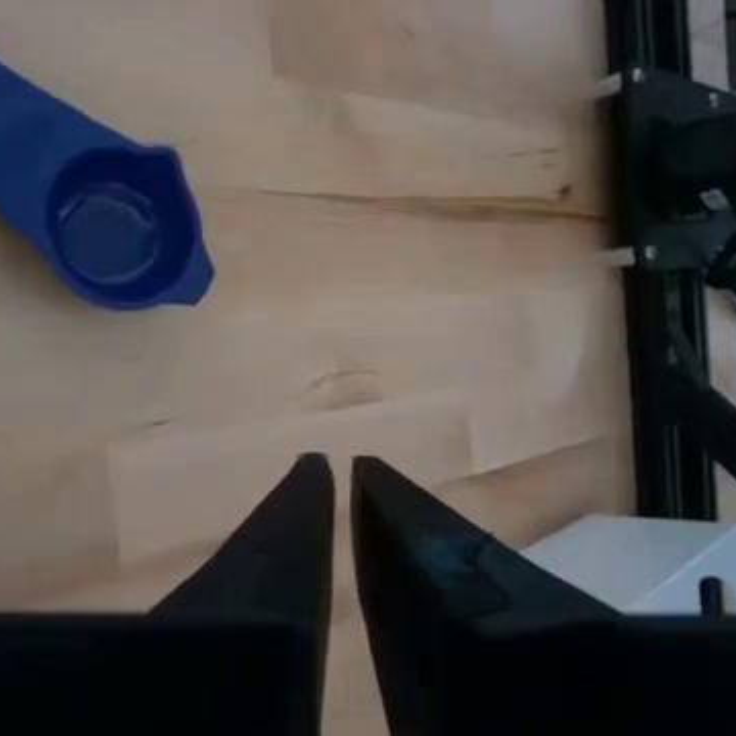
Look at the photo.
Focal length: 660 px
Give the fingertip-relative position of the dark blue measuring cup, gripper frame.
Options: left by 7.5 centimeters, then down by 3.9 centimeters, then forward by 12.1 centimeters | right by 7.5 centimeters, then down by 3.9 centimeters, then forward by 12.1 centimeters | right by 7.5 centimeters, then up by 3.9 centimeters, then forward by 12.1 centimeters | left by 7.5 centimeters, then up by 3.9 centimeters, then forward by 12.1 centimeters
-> left by 7.5 centimeters, then up by 3.9 centimeters, then forward by 12.1 centimeters
